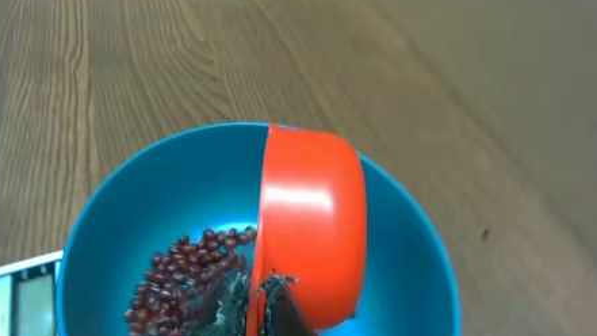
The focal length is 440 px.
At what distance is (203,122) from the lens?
15.14 inches

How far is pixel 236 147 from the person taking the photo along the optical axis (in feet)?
0.812

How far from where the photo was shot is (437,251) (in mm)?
209

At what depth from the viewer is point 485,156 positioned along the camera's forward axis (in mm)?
432

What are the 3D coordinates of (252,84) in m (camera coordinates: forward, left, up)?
(0.434, 0.046, 0.083)

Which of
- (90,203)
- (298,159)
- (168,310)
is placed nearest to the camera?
(298,159)

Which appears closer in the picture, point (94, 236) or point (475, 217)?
point (94, 236)

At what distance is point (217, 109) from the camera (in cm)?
40.0

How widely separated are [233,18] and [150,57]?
12.9cm

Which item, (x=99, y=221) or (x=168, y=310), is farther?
(x=168, y=310)

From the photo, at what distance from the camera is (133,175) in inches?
8.48

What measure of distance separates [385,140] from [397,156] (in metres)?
0.021

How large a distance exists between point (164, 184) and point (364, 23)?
0.413 meters

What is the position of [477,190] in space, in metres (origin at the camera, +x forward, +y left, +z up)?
(0.398, -0.155, -0.019)

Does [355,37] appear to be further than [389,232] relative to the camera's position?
Yes

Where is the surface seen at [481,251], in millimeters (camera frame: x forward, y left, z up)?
(353, -140, -63)

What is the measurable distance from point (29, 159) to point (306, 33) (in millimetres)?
334

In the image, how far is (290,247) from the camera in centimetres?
11.6

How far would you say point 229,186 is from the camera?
26.2 centimetres

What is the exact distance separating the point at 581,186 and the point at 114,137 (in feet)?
1.268

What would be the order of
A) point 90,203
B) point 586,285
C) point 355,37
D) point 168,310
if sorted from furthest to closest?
point 355,37
point 586,285
point 168,310
point 90,203

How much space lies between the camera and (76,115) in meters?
0.360

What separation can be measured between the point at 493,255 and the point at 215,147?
237 millimetres
